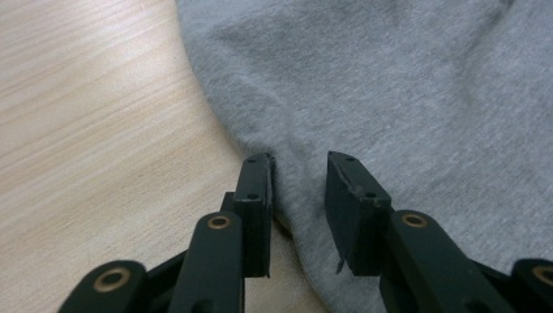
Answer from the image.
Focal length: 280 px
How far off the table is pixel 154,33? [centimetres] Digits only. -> 0.0
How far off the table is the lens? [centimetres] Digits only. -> 11.0
